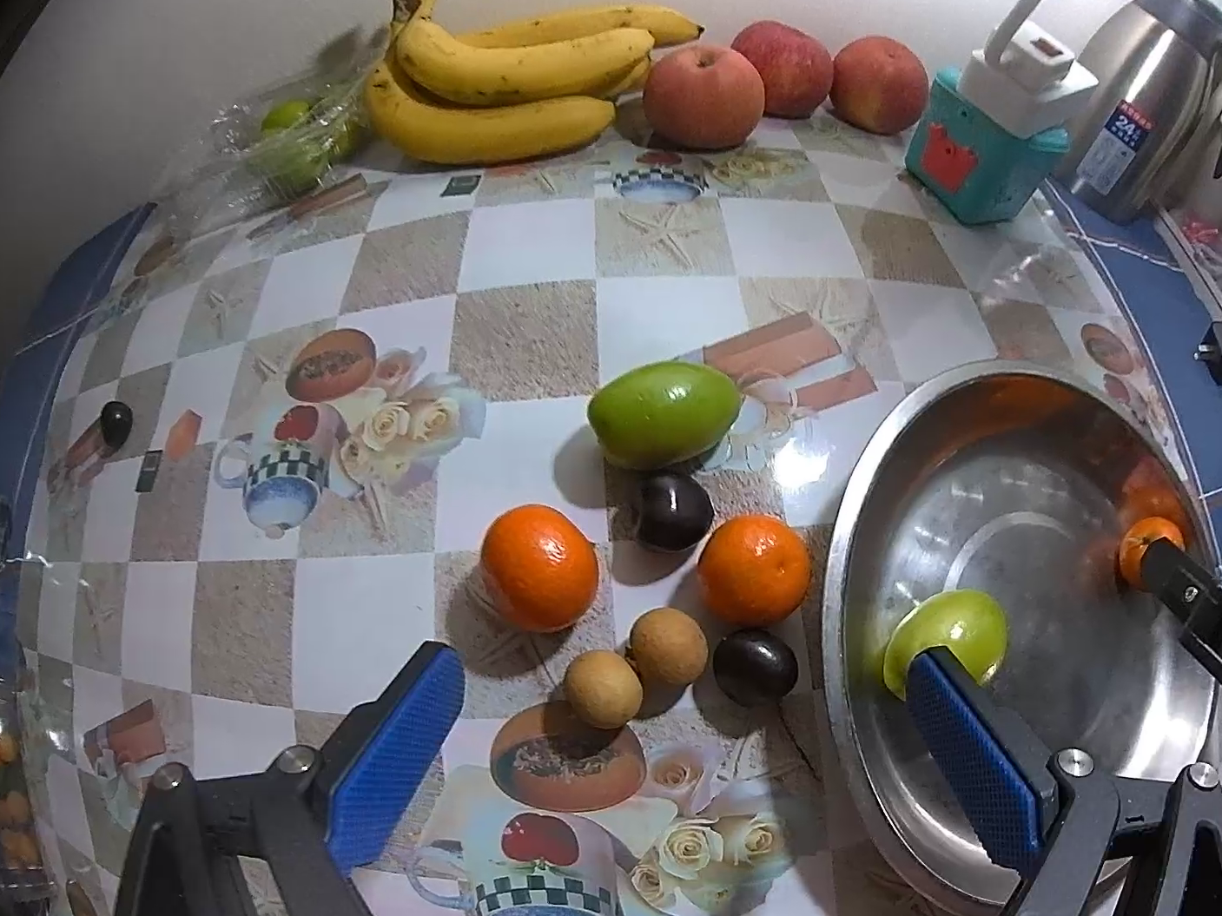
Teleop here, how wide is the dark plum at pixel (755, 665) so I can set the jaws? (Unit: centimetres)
2.7 cm.
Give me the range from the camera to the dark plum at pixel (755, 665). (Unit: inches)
6.3 in.
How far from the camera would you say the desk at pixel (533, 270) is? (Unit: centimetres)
23.2 cm.
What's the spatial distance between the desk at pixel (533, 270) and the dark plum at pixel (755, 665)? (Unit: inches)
7.8 in.
